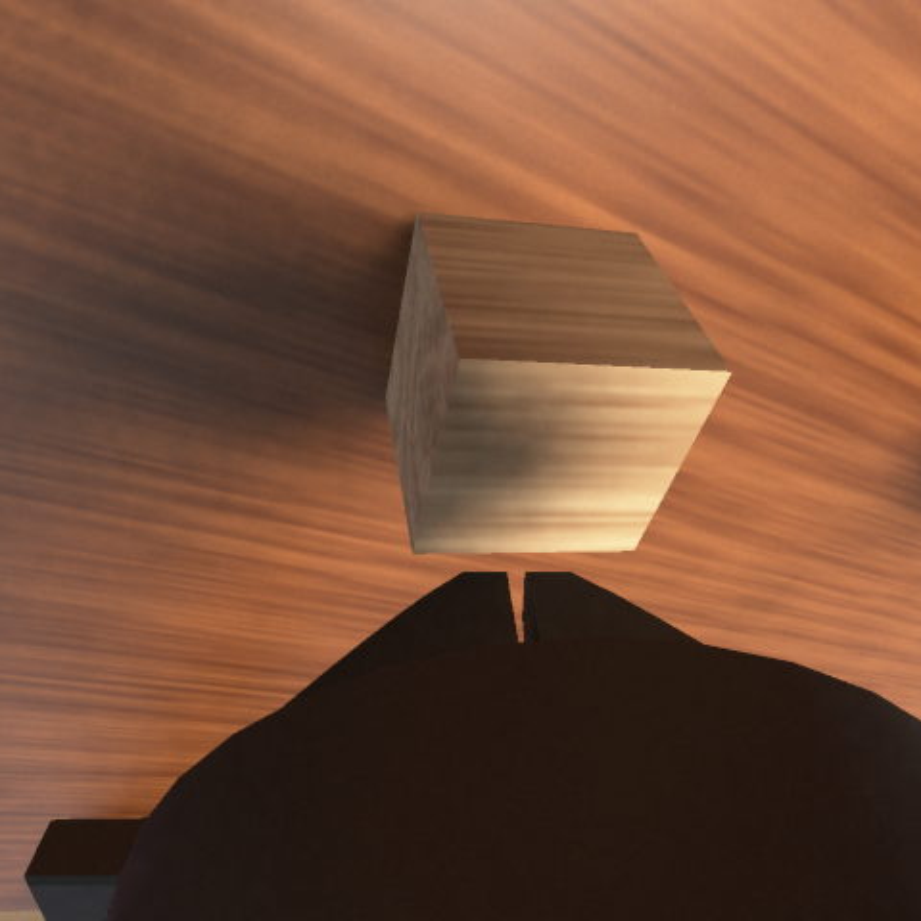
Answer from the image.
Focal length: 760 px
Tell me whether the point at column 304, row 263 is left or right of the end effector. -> Left, judging by the image.
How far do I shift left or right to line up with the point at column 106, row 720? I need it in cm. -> Something like 12.2 centimetres to the left.
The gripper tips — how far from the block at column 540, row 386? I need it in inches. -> I estimate 1.3 inches.
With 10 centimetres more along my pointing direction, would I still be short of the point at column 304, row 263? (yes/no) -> No.
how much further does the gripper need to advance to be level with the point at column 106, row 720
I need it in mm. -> Around 89 millimetres to go.
